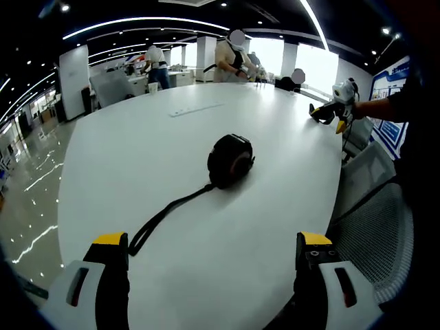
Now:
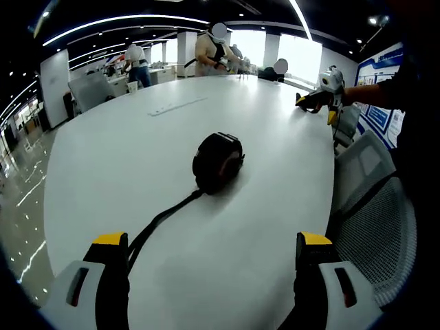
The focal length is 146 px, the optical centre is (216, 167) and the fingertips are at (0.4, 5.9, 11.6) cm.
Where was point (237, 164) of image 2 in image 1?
[247, 164]
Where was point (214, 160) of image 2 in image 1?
[226, 158]
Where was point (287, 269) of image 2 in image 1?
[287, 269]
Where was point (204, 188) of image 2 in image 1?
[216, 182]
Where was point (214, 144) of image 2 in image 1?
[228, 144]
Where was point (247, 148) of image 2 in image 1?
[258, 153]
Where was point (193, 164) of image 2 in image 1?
[208, 160]
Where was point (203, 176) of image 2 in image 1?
[215, 171]
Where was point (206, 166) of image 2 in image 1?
[219, 162]
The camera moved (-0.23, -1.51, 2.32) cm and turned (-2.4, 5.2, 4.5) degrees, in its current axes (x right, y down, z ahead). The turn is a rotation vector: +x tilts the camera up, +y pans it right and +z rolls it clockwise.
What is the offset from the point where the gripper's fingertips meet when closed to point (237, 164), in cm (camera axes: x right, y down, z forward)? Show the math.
Same point in image 1: (247, 164)
Lens distortion: small
Without the rotation = (247, 164) rotated by (2.4, -5.2, -4.5) degrees = (233, 156)
Disparity in y = 156 - 164 = -8 px, too small to triangulate
Depth ~ 24.8 cm
Right of the camera = (x - centre x) * depth / focal length = (237 - 216) * 24.8 / 146 = 3.6 cm
Down from the camera = (y - centre y) * depth / focal length = (164 - 167) * 24.8 / 146 = -0.5 cm
From the fingertips = (right, down, depth) - fingertips = (3.6, -0.5, 24.8) - (0.4, 5.9, 11.6) = (3.2, -6.4, 13.2) cm
Between the fingers? no
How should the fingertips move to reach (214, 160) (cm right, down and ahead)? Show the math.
Same point in image 1: (226, 158)
Lens distortion: small
Without the rotation = (226, 158) rotated by (2.4, -5.2, -4.5) degrees = (212, 152)
Disparity in y = 152 - 160 = -8 px, too small to triangulate
Depth ~ 19.8 cm
Right of the camera = (x - centre x) * depth / focal length = (214 - 216) * 19.8 / 146 = -0.3 cm
Down from the camera = (y - centre y) * depth / focal length = (160 - 167) * 19.8 / 146 = -0.9 cm
From the fingertips = (right, down, depth) - fingertips = (-0.3, -0.9, 19.8) - (0.4, 5.9, 11.6) = (-0.7, -6.8, 8.2) cm
Between the fingers? no
